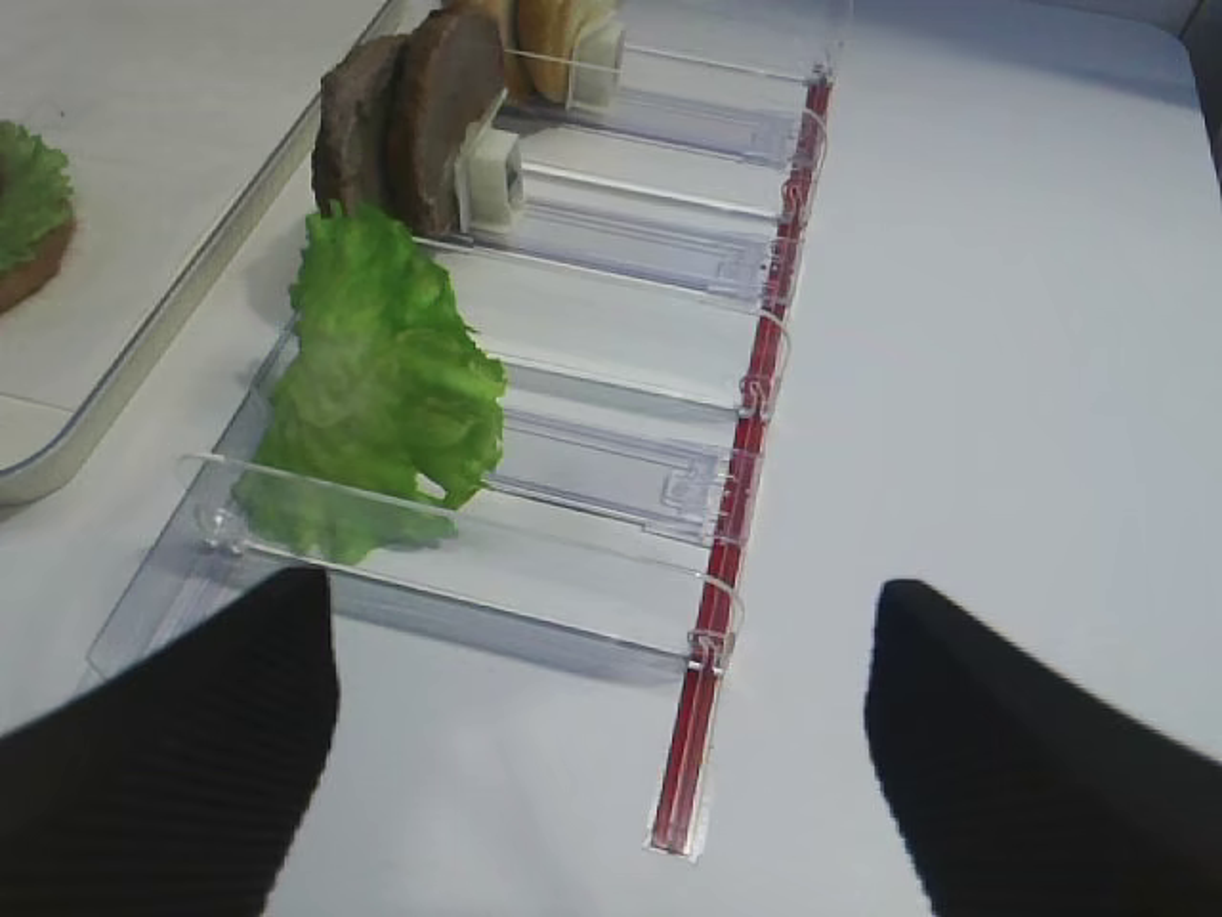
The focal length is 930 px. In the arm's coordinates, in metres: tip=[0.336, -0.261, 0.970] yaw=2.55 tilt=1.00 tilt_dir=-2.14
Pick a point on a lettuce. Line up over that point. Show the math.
Lettuce: at (384, 383)
Spot straight below the gripper: (629, 877)
Gap right in the picture ≈ -0.074 m
Gap up in the picture ≈ 0.128 m
Picture right, in the arm's axes = (cos(yaw), sin(yaw)) = (cos(2.55), sin(2.55)) = (-0.830, 0.558)
Picture up, in the arm's axes = (-sin(yaw), cos(yaw)) = (-0.558, -0.830)
Move = gap right × picture right + gap up × picture up = -0.074 × (-0.830, 0.558) + 0.128 × (-0.558, -0.830) = (-0.010, -0.148) m
Target = tip + move = (0.336, -0.261) + (-0.010, -0.148) = (0.326, -0.409) m
Length of the move = √((-0.010)² + (-0.148)²) = 0.148 m
Lined up before moving (within 0.02 m)? 0.148 ≥ 0.02, so no
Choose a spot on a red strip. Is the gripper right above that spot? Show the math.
Red strip: at (737, 553)
Spot straight below the gripper: (629, 877)
Gap right in the picture ≈ 0.038 m
Gap up in the picture ≈ 0.104 m
Picture right, in the arm's axes = (cos(yaw), sin(yaw)) = (cos(2.55), sin(2.55)) = (-0.830, 0.558)
Picture up, in the arm's axes = (-sin(yaw), cos(yaw)) = (-0.558, -0.830)
Move = gap right × picture right + gap up × picture up = 0.038 × (-0.830, 0.558) + 0.104 × (-0.558, -0.830) = (-0.090, -0.065) m
Target = tip + move = (0.336, -0.261) + (-0.090, -0.065) = (0.246, -0.326) m
Length of the move = √((-0.090)² + (-0.065)²) = 0.111 m
Lined up (within 0.02 m)? 0.111 ≥ 0.02, so no
